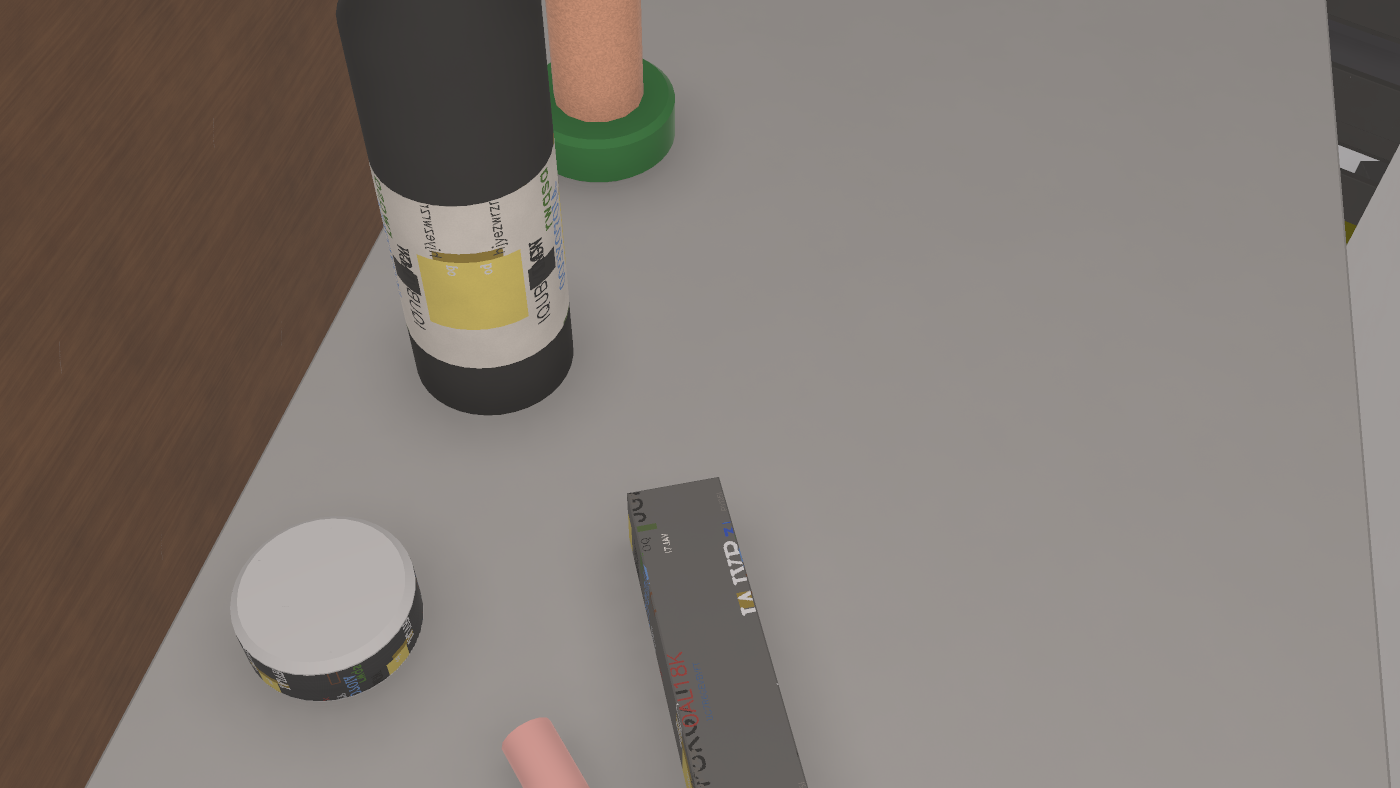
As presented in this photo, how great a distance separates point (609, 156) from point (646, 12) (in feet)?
0.59

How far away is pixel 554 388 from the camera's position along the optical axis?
2.517 feet

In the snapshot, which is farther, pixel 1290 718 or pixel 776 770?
pixel 1290 718

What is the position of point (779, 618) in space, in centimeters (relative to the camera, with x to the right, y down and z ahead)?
(3.9, 10.9, 68.1)

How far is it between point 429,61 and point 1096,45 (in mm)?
558

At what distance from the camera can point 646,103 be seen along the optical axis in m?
0.87

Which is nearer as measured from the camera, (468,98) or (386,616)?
(468,98)

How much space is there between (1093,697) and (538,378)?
12.76 inches

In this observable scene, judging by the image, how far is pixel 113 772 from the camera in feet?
2.06

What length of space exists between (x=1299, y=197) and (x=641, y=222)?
0.41 metres

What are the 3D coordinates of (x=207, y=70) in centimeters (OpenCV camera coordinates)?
(-39.5, -26.0, 112.1)

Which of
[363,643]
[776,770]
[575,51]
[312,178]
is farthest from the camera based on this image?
[312,178]

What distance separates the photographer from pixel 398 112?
0.60m

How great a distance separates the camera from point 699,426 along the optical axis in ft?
2.47

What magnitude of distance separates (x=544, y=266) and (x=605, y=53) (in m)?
0.18

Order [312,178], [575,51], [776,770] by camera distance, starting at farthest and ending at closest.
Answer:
[312,178]
[575,51]
[776,770]

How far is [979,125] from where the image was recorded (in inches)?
35.87

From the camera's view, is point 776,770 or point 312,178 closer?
point 776,770

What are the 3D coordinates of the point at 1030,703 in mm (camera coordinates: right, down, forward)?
(155, 145, 654)

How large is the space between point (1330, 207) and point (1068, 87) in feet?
0.60

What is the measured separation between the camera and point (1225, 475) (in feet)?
2.42

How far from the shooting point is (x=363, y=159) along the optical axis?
145.9cm

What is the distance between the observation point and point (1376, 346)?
131.8cm
